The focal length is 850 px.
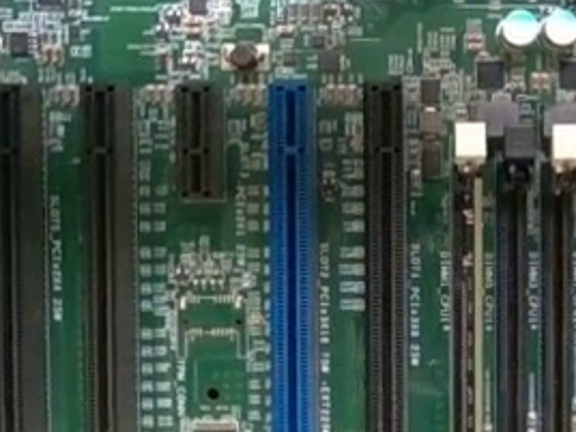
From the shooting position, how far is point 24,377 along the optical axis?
201 millimetres

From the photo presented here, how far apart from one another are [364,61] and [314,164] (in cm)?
2.6

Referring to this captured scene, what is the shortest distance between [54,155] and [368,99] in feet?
0.240

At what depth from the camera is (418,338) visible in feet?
0.632

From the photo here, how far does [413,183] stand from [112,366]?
7.9 centimetres

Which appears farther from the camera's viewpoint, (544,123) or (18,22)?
(18,22)

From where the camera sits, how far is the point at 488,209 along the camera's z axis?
188mm

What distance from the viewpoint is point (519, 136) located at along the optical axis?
0.555 ft

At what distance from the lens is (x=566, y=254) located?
18.5cm

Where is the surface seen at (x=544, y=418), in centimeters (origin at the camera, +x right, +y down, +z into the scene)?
(5.8, 4.6, 18.7)

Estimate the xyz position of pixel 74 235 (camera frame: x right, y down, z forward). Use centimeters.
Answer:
(-4.8, 0.4, 20.3)

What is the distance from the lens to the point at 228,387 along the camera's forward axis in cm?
19.9

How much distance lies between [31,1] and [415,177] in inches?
3.79

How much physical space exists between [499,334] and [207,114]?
0.267ft

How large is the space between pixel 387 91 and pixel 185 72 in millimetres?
48

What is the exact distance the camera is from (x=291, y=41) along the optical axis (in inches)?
7.72

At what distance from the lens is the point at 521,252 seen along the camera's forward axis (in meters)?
0.186

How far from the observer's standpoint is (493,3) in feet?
0.621

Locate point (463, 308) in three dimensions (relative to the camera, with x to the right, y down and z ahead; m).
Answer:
(0.040, 0.021, 0.190)
